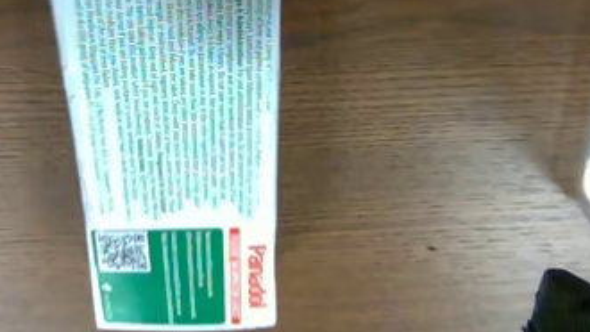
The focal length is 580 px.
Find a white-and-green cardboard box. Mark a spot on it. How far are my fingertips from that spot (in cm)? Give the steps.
Where the fingertips would meet: at (251, 305), depth ≈ 9.5 cm
White-and-green cardboard box: at (170, 99), depth ≈ 13.6 cm
Forward = object depth - fingertip depth = 13.6 - 9.5 = 4.1 cm
Right of the fingertips ≈ -1.9 cm
Down from the fingertips ≈ -3.4 cm
Total distance = sqrt(forward^2 + right^2 + down^2) = sqrt(4.1^2 + (-1.9)^2 + (-3.4)^2) = 5.7 cm
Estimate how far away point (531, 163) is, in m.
0.175
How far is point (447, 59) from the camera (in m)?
0.162
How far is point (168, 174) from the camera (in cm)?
14.3
